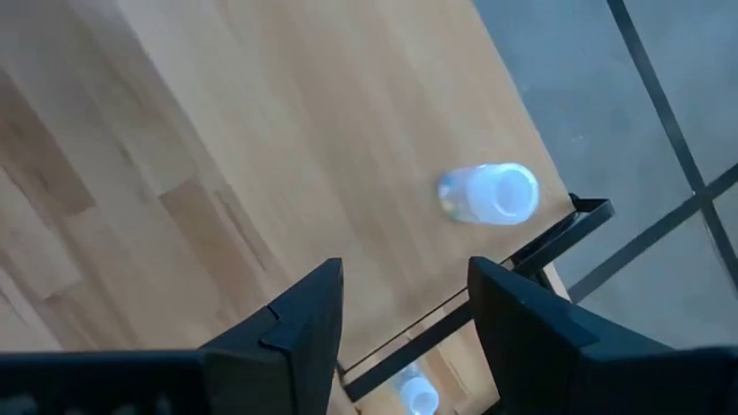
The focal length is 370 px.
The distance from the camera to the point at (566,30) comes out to five feet.
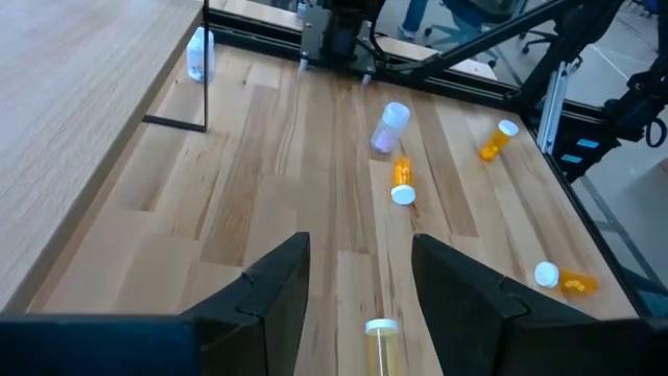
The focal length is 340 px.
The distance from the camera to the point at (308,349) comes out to one foot.
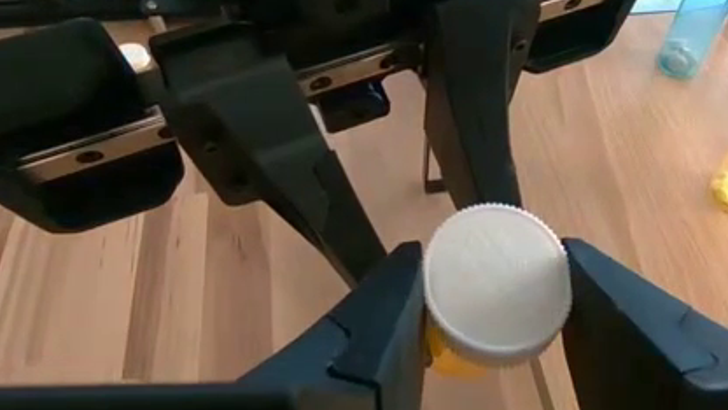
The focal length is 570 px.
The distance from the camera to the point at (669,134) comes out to one foot.
